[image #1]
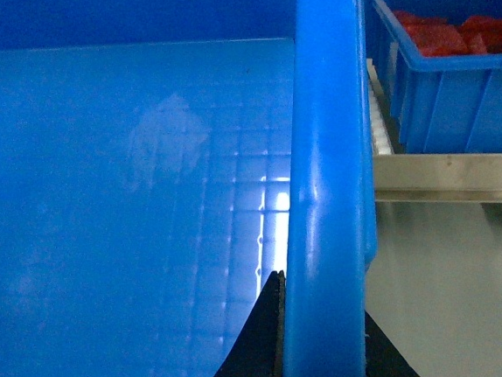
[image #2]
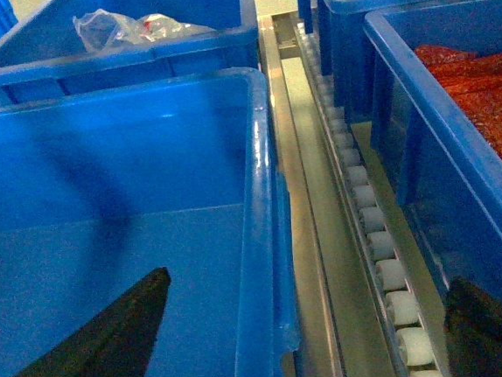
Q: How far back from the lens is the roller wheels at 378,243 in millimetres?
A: 362
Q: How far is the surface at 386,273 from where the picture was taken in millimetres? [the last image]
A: 335
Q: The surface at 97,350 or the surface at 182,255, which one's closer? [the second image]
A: surface at 97,350
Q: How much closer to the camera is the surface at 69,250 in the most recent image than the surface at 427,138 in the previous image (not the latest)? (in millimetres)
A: 177
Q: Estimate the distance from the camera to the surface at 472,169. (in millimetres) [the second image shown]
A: 172
